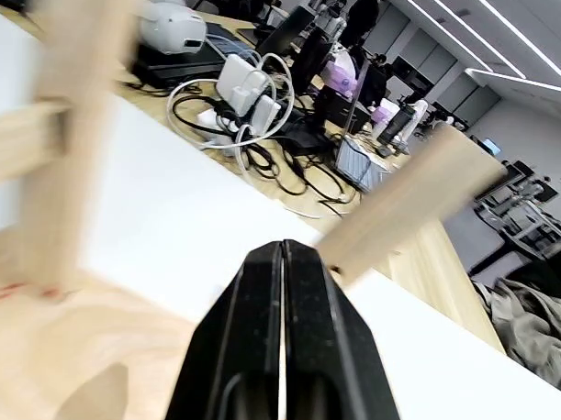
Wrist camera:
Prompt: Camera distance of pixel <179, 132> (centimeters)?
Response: 47.5

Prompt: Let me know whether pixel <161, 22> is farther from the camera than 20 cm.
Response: Yes

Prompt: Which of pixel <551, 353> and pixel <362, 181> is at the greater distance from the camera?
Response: pixel <551, 353>

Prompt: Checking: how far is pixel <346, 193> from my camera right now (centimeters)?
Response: 68.8

